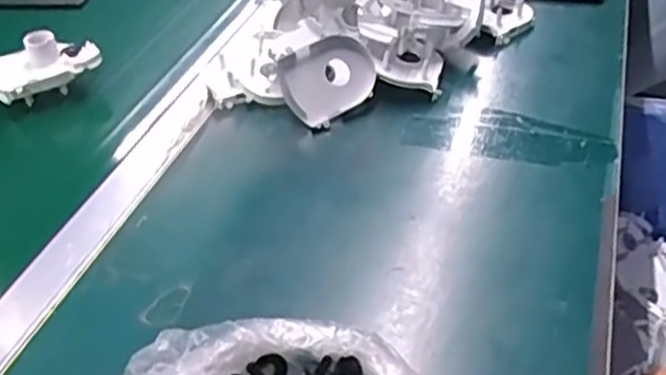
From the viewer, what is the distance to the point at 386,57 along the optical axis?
66.5cm

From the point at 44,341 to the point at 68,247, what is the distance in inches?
3.27

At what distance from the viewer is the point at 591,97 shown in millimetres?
639

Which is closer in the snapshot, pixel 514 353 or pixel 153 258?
pixel 514 353

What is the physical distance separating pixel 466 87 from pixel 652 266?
0.344 m

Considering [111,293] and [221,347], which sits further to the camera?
[111,293]

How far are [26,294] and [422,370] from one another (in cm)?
27.4

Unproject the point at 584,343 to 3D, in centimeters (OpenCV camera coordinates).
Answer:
(15.3, 9.5, 45.2)

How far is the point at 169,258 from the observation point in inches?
20.42

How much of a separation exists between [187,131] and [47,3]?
0.327m

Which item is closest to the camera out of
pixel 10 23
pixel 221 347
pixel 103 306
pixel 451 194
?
pixel 221 347

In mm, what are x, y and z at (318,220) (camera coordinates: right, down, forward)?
(-10, 24, 540)

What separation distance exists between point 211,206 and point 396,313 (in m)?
0.168

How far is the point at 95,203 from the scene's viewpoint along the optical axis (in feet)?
1.919

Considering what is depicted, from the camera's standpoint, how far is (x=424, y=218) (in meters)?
0.544

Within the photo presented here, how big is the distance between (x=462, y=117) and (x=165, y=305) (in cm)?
30.4

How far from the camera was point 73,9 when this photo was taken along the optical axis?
2.765ft

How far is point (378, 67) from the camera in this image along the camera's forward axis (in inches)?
25.93

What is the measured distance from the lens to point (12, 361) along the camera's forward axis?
0.455 metres

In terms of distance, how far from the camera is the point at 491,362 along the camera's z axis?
0.448 meters

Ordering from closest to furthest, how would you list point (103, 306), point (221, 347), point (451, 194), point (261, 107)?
point (221, 347)
point (103, 306)
point (451, 194)
point (261, 107)

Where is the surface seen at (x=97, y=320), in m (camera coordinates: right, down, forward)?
(-0.153, 0.086, 0.483)

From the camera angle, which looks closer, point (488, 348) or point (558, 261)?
point (488, 348)
